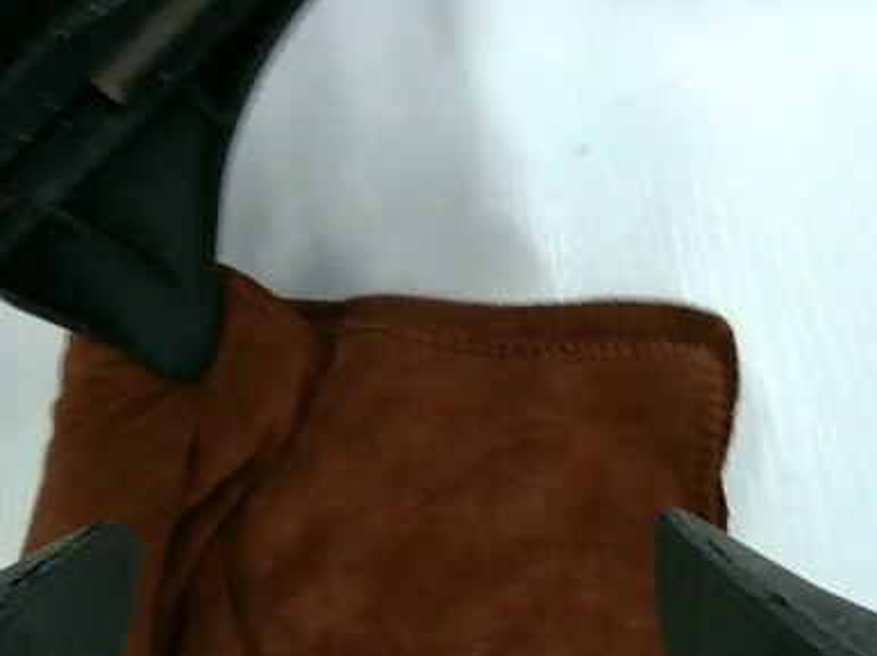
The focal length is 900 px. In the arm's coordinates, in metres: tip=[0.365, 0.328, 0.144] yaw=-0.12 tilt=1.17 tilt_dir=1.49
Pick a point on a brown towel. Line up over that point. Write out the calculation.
Brown towel: at (396, 641)
Where the gripper would land: (436, 600)
Error right in the image ≈ -0.011 m
Error up in the image ≈ -0.010 m
Image right, in the arm's axes = (cos(yaw), sin(yaw)) = (cos(-0.12), sin(-0.12)) = (0.993, -0.120)
Image up, in the arm's axes = (-sin(yaw), cos(yaw)) = (0.120, 0.993)
Move = error right × image right + error up × image up = -0.011 × (0.993, -0.120) + (-0.010) × (0.120, 0.993) = (-0.012, -0.009) m
New position = tip + move = (0.365, 0.328) + (-0.012, -0.009) = (0.353, 0.319) m
Distance to move = √((-0.012)² + (-0.009)²) = 0.015 m
Already lined up (within 0.02 m)? 0.015 < 0.02, so yes
